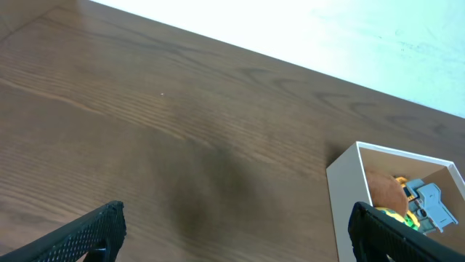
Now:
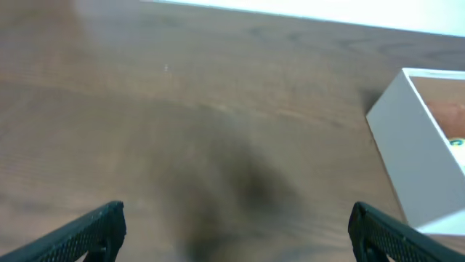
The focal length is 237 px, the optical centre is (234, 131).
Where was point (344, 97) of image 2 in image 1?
[311, 148]
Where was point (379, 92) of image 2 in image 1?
[340, 150]
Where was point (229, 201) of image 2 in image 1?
[200, 232]
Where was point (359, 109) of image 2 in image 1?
[322, 162]
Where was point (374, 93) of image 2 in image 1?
[337, 149]
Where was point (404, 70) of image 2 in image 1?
[357, 143]
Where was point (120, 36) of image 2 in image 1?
[123, 55]
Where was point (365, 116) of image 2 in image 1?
[326, 169]
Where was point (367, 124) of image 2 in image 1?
[326, 177]
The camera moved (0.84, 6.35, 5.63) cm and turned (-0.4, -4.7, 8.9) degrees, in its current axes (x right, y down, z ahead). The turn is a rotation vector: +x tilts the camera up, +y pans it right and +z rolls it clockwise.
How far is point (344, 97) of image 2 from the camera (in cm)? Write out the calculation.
Same point in image 1: (311, 148)
Lens distortion: small
With the camera's turn undone = (311, 148) rotated by (0.4, 4.7, -8.9) degrees = (335, 133)
Shift in y = 133 − 97 = 36 px
Pixels from centre = 133 − 131 = 2 px
Depth = (focal length × move down − pixels from centre × move ahead) ÷ shift = (237 × 6.35 − 2 × 5.63) ÷ 36 = (1504.95 − 11.26) ÷ 36 = 1493.69 ÷ 36 = 41.5 cm
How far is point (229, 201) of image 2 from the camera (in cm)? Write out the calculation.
Same point in image 1: (200, 232)
Lens distortion: small
With the camera's turn undone = (200, 232) rotated by (0.4, 4.7, -8.9) degrees = (235, 232)
Shift in y = 232 − 201 = 31 px
Pixels from centre = 232 − 131 = 101 px
Depth = (focal length × move down − pixels from centre × move ahead) ÷ shift = (237 × 6.35 − 101 × 5.63) ÷ 31 = (1504.95 − 568.63) ÷ 31 = 936.32 ÷ 31 = 30.2 cm
